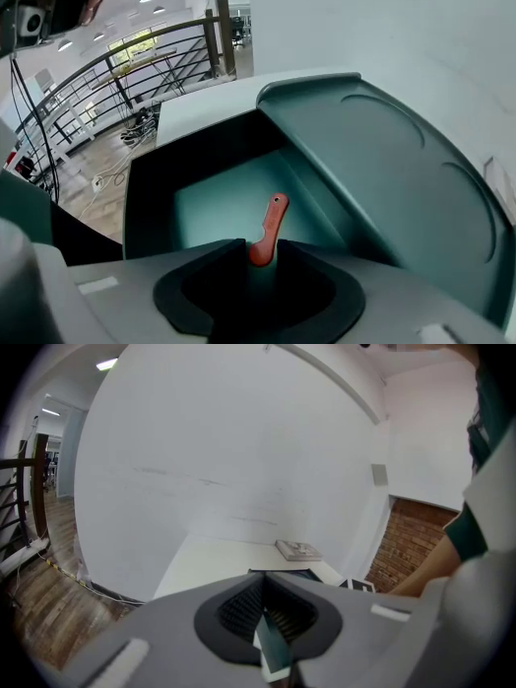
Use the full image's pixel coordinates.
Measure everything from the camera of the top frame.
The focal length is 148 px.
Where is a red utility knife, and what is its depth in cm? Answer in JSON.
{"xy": [268, 229], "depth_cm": 11.5}
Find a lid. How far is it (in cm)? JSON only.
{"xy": [392, 186], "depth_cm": 6.7}
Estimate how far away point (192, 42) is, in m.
1.540
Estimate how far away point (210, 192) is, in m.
0.140
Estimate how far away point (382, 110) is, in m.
0.112
